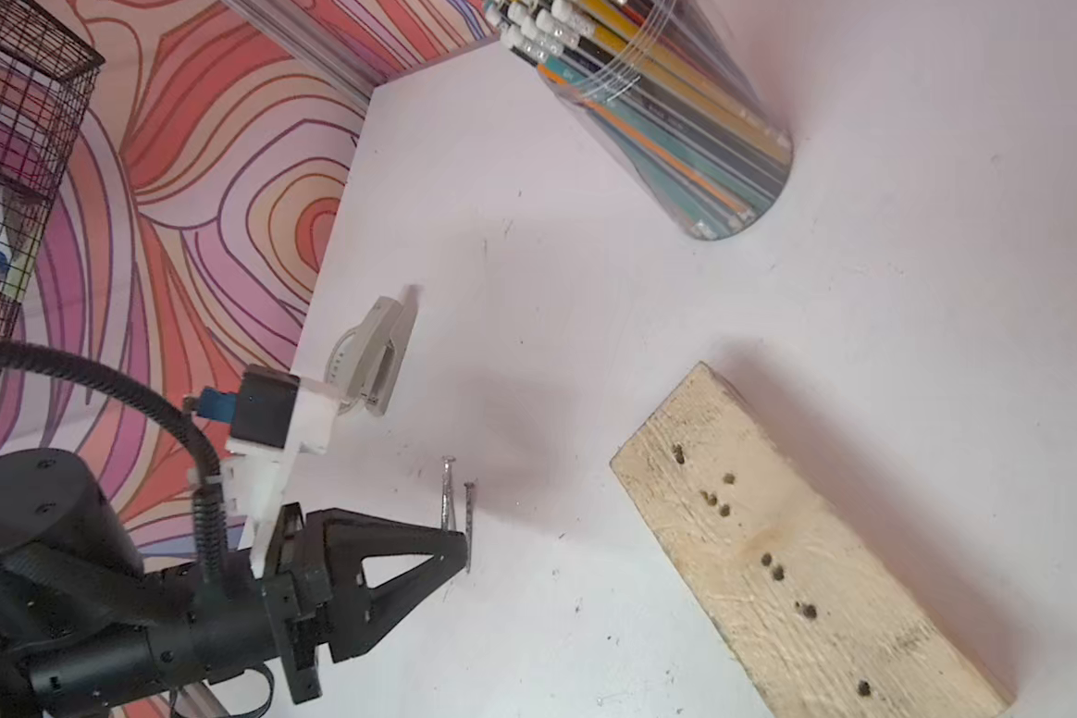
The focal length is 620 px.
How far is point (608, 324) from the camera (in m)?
0.454
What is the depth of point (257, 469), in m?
0.309
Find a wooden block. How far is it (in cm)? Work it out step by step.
Location: (823, 626)
Edge pixels: (728, 646), (854, 534)
Apparent span = sqrt((854 - 728)^2 + (646 - 534)^2) = 169 px
Actual span: about 7.8 cm
Distance = focal length * actual span / apparent span = 620 * 7.8 / 169 = 28.6 cm
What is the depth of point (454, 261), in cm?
59.6
